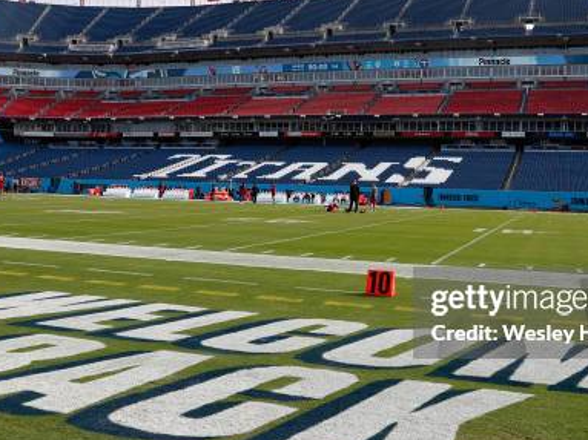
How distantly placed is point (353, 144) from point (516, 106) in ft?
58.1

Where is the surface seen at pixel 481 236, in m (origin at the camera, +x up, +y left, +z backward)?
(-0.64, -7.05, -24.97)

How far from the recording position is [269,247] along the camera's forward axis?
1944 centimetres

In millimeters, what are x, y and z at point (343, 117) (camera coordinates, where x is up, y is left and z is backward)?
(11009, -5270, -71445)

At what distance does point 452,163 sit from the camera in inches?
2511

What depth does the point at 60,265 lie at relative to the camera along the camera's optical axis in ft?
48.1

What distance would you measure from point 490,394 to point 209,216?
2805 cm

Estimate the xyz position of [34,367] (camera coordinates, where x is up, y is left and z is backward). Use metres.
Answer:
(-1.44, 2.53, -6.73)

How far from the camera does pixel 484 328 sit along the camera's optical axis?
8.17m

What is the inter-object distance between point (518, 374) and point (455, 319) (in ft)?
5.71

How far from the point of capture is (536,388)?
6.14 meters

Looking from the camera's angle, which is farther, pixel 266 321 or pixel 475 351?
pixel 266 321

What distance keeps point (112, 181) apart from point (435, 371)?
2590 inches

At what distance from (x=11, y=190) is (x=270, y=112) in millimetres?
28063

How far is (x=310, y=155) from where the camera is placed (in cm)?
7126

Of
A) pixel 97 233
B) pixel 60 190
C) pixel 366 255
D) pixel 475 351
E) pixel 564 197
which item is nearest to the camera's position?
pixel 475 351

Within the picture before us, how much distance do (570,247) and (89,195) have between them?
50.7 meters

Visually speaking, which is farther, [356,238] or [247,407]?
[356,238]

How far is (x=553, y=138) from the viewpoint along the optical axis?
213 ft

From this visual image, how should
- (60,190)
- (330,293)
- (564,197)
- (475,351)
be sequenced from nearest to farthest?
(475,351) → (330,293) → (564,197) → (60,190)

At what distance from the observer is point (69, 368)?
21.9 feet

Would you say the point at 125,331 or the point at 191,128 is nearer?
the point at 125,331

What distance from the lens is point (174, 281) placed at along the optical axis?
12.8 metres
